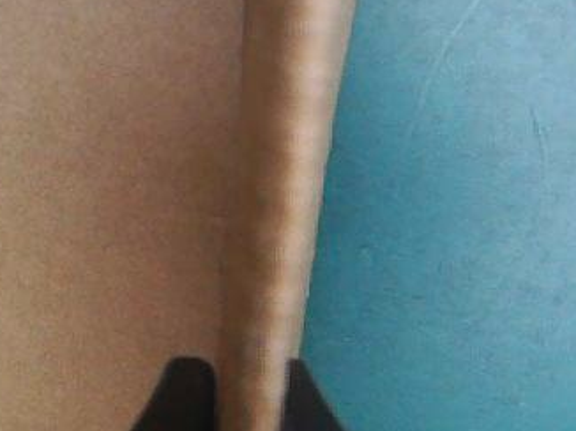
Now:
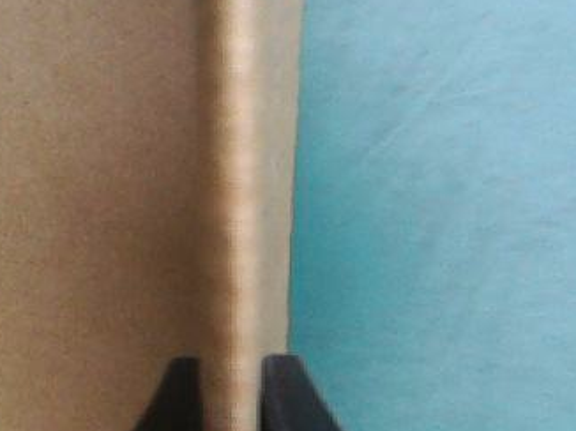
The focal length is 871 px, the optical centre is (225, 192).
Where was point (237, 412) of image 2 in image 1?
moved
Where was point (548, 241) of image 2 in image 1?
out of view
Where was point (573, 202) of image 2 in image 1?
out of view
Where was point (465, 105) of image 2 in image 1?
out of view
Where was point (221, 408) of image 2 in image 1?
moved
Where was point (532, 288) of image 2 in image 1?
out of view
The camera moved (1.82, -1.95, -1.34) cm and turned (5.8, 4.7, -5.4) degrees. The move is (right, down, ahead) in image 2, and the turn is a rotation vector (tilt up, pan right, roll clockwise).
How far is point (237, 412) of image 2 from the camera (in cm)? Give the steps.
Match in image 1: it moved, so can't triangulate
Depth by eye ≈ 9.3 cm
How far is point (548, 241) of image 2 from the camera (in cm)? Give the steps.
Match in image 1: out of view, so can't triangulate
Depth by eye ≈ 21.0 cm
